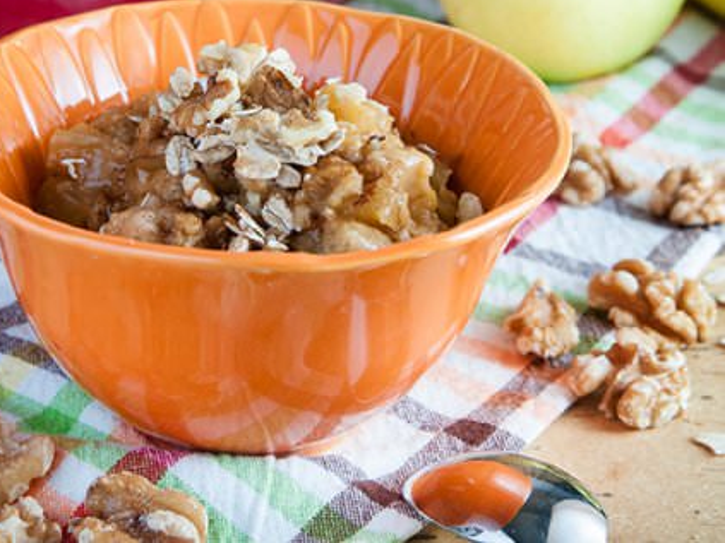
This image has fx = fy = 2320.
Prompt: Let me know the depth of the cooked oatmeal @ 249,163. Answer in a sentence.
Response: In this image, the depth of the cooked oatmeal @ 249,163 is roughly 19.1in.

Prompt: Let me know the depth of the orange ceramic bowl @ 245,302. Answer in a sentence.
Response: In this image, the depth of the orange ceramic bowl @ 245,302 is roughly 18.2in.

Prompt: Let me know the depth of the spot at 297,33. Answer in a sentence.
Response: In this image, the depth of the spot at 297,33 is roughly 22.2in.

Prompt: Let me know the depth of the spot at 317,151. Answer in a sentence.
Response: In this image, the depth of the spot at 317,151 is roughly 19.2in.

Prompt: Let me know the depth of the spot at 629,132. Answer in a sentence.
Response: In this image, the depth of the spot at 629,132 is roughly 26.3in.

